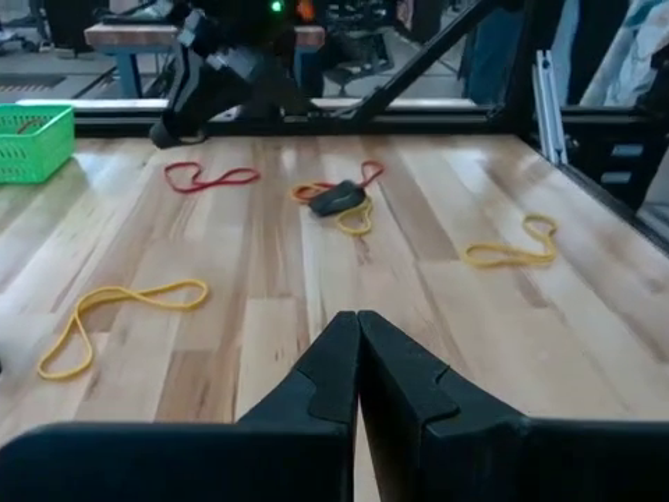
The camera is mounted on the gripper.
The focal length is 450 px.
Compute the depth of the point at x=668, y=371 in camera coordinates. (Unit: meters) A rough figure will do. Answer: approximately 0.28 m
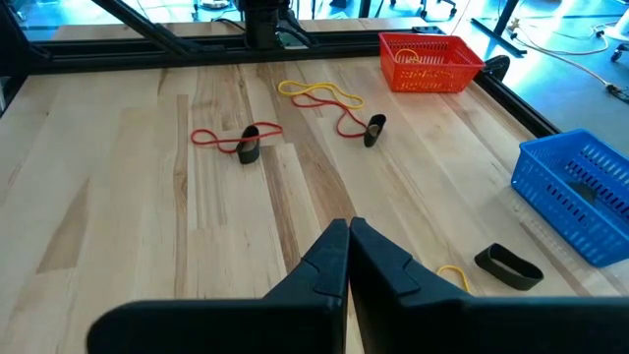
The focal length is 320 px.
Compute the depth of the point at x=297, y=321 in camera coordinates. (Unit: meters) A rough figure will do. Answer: approximately 0.03 m
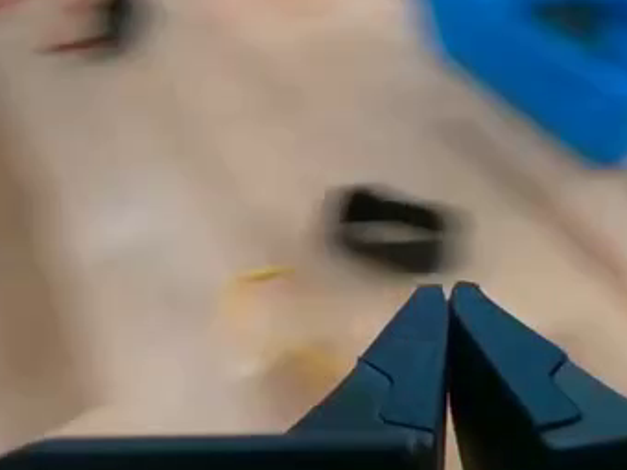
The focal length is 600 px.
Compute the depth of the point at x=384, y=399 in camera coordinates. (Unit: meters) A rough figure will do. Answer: approximately 0.06 m
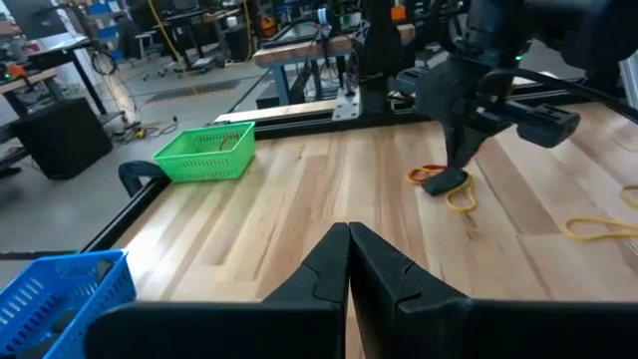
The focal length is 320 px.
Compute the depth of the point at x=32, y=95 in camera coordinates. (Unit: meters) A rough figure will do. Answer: approximately 3.28 m
